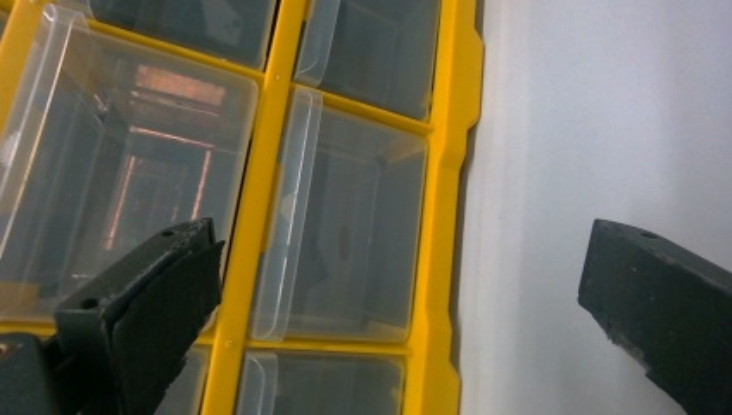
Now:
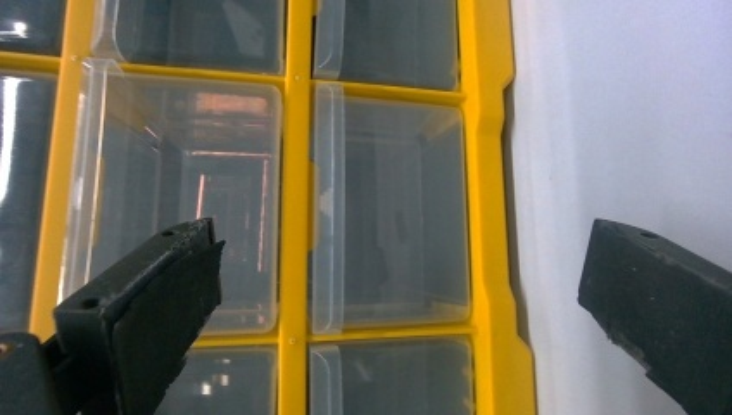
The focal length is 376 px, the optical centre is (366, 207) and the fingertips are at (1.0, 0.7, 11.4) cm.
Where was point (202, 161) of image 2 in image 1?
[140, 141]
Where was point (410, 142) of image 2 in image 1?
[369, 162]
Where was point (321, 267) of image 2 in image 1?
[272, 271]
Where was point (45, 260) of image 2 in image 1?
out of view
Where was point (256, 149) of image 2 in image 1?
[204, 139]
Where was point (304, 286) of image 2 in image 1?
[251, 288]
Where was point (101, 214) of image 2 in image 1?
[31, 176]
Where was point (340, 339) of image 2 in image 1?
[281, 348]
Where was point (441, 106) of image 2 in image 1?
[408, 133]
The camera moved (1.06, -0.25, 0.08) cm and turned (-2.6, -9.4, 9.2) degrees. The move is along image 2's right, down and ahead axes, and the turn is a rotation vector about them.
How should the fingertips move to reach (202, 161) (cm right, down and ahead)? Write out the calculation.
In image 1: (140, 141)
Lens distortion: small
Without the rotation = (140, 141) rotated by (2.6, 9.4, -9.2) degrees = (208, 159)
Disparity in x = 208 - 202 = 6 px, too small to triangulate
Estimated depth ≈ 17.1 cm
Right of the camera = (x - centre x) × depth / focal length = (202 - 366) × 17.1 / 376 = -7.5 cm
Down from the camera = (y - centre y) × depth / focal length = (161 - 207) × 17.1 / 376 = -2.1 cm
Offset = (right, down, depth) - fingertips = (-7.5, -2.1, 17.1) - (1.0, 0.7, 11.4) = (-8.5, -2.8, 5.7) cm
Would the fingertips close on that exact spot? no
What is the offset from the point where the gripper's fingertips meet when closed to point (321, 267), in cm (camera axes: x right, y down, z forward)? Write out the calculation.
In image 1: (272, 271)
Lens distortion: small
Without the rotation = (272, 271) rotated by (2.6, 9.4, -9.2) degrees = (345, 261)
Disparity in x = 345 - 321 = 24 px
Pixels from centre = 345 - 366 = -21 px
Depth = (focal length × move right - pixels from centre × move ahead) / disparity = (376 × 1.06 - (-21) × 0.08) / 24 = (398.56 - (-1.68)) / 24 = 400.24 / 24 = 16.7 cm
Right of the camera = (x - centre x) × depth / focal length = (321 - 366) × 16.7 / 376 = -2.0 cm
Down from the camera = (y - centre y) × depth / focal length = (267 - 207) × 16.7 / 376 = 2.7 cm
Offset = (right, down, depth) - fingertips = (-2.0, 2.7, 16.7) - (1.0, 0.7, 11.4) = (-3.0, 2.0, 5.3) cm
Would the fingertips close on that exact spot? no
